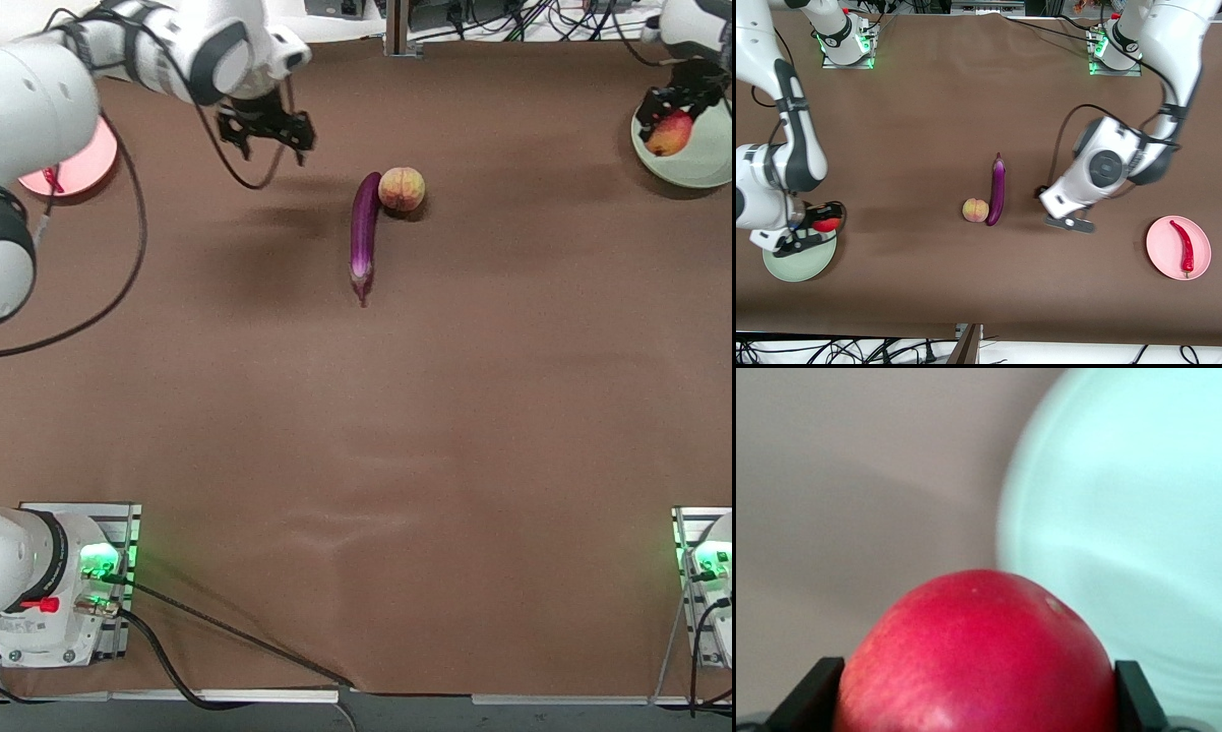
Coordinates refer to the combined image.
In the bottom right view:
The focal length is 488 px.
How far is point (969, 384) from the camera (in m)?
0.23
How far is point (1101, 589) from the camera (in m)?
0.25
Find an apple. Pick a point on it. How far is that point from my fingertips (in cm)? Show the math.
Where the fingertips would meet: pixel (983, 673), depth ≈ 16.4 cm
Apple: pixel (978, 690), depth ≈ 11.8 cm
Forward = object depth - fingertip depth = 11.8 - 16.4 = -4.6 cm
Right of the fingertips ≈ 0.2 cm
Down from the fingertips ≈ -1.3 cm
Total distance = √(forward² + right² + down²) = √((-4.6)² + 0.2² + (-1.3)²) = 4.8 cm
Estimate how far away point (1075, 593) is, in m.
0.25
